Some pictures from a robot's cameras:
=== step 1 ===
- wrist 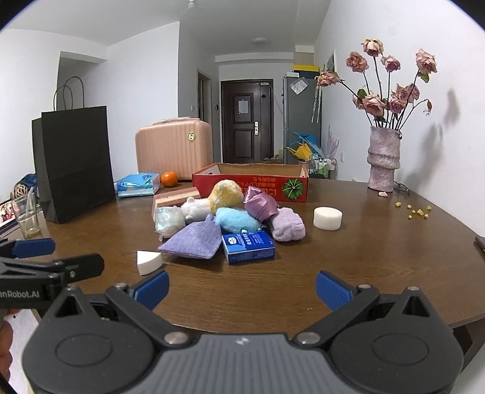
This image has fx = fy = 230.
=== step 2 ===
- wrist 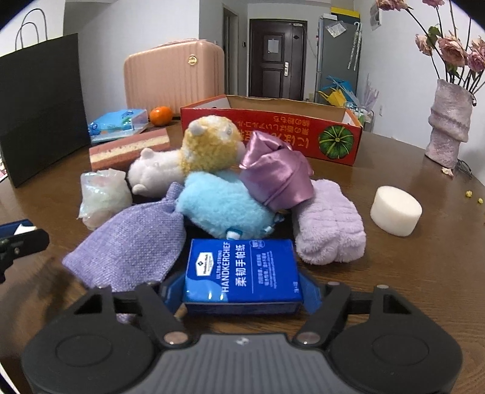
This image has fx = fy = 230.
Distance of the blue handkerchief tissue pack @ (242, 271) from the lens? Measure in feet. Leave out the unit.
0.4

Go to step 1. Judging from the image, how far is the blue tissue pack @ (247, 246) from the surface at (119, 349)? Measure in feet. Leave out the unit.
1.0

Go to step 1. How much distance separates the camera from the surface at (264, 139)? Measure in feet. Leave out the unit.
16.0

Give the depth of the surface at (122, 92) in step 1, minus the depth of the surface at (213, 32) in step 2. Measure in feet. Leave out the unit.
1.2

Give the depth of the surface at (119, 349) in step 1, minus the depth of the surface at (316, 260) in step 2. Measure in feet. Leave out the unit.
-0.4

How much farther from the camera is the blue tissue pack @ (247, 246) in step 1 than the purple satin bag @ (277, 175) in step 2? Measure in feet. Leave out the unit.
0.6

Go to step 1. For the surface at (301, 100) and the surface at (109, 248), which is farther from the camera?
surface at (301, 100)

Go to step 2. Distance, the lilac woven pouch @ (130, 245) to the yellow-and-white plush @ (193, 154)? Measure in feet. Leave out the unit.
0.3

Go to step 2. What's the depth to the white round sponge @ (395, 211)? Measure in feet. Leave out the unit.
0.6

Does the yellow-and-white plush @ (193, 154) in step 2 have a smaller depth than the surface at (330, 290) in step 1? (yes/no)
no

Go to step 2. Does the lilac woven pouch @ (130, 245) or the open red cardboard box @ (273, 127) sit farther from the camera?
open red cardboard box

